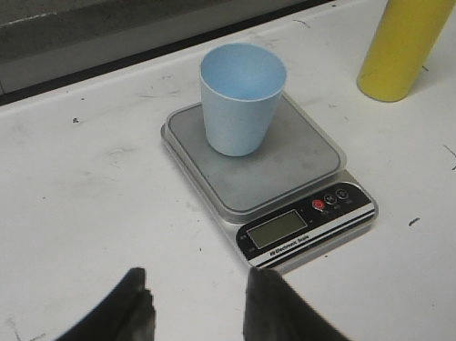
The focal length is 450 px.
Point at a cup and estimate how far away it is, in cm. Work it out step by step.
Position in the image: (243, 76)
Edge pixels: (243, 44), (243, 155)
Size in the image = 155 - 44 = 111 px
Actual size ≈ 10.0 cm
Depth = focal length * actual size / size in the image = 450 * 10.0 / 111 = 40.5 cm
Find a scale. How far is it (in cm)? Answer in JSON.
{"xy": [286, 202], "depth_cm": 42.2}
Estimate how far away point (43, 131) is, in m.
0.495
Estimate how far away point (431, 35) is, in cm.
47.3
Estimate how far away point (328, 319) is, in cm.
38.1
